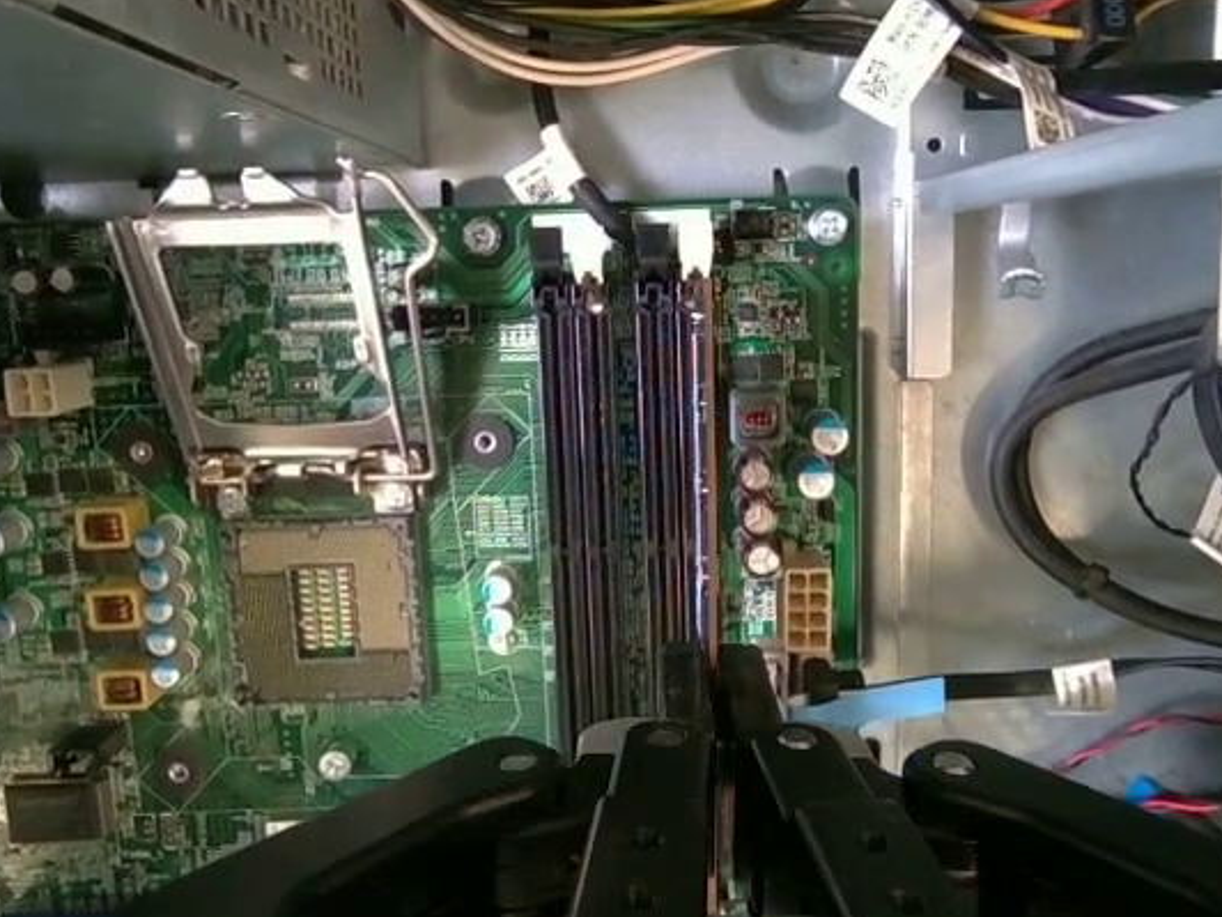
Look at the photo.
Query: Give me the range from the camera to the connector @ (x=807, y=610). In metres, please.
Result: 0.190
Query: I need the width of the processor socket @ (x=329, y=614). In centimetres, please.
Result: 4.0
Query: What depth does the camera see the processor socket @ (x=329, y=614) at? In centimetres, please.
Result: 20.0
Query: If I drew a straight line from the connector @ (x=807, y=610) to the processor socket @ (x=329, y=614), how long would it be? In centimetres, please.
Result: 10.5
